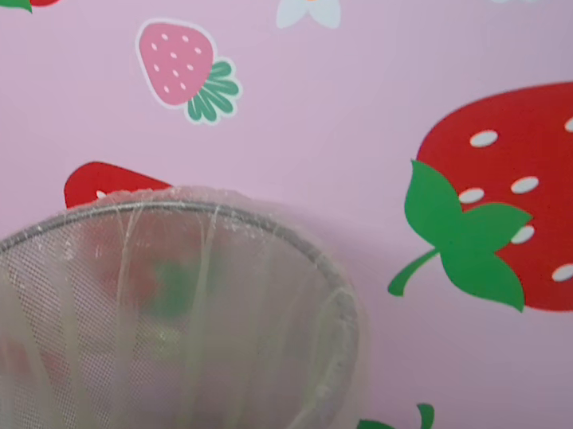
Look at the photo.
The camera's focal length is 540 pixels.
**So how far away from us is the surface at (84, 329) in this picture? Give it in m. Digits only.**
0.424

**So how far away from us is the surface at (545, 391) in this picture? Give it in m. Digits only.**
0.522

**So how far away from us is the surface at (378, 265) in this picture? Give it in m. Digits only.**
0.501

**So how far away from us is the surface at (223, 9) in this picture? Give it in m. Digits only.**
0.428

